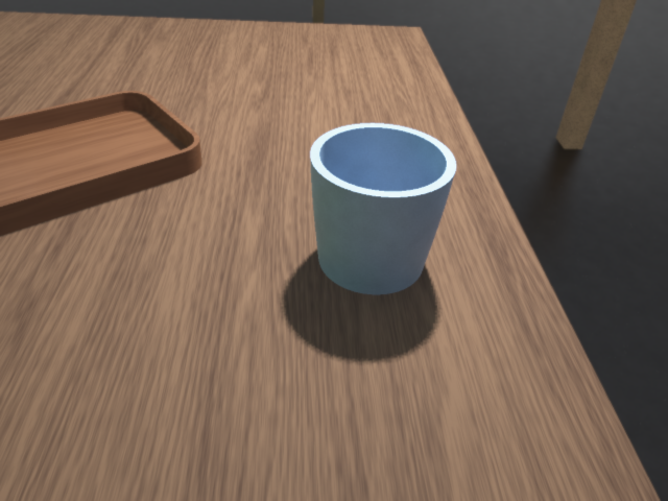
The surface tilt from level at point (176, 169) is 90 deg.
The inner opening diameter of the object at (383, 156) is 64mm.
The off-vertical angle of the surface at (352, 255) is 6 deg.
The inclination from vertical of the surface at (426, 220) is 5 deg.
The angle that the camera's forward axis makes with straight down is 51 deg.
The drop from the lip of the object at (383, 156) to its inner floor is 58mm.
